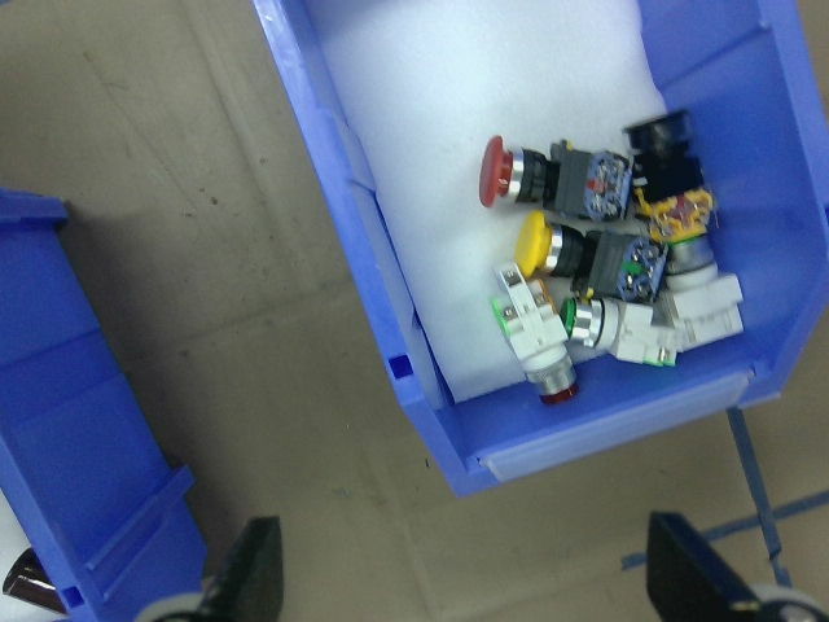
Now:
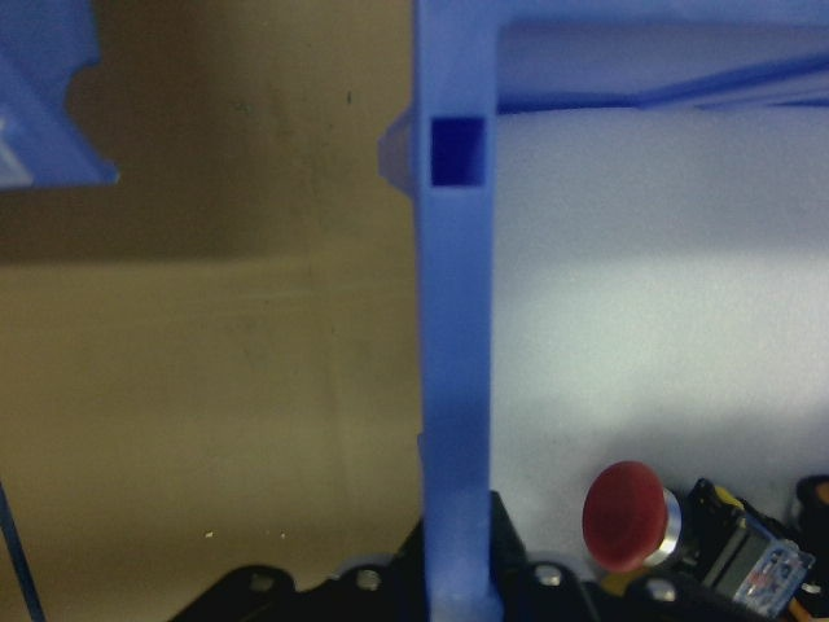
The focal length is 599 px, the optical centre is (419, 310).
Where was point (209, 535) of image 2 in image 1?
out of view
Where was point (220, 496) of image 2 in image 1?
out of view
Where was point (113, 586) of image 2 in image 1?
out of view
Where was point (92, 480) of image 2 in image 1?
out of view
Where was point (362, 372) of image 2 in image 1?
out of view
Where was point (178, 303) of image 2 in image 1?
out of view
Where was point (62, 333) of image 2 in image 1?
out of view
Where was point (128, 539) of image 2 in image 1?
out of view
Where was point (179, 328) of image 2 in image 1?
out of view
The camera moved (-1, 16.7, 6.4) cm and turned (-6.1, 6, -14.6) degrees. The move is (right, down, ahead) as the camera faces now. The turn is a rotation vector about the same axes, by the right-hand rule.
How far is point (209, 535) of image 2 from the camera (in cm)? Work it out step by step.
In image 1: out of view, so can't triangulate
Depth by eye: about 41.9 cm
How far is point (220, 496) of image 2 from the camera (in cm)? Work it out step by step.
In image 1: out of view, so can't triangulate
Depth by eye: about 41.1 cm
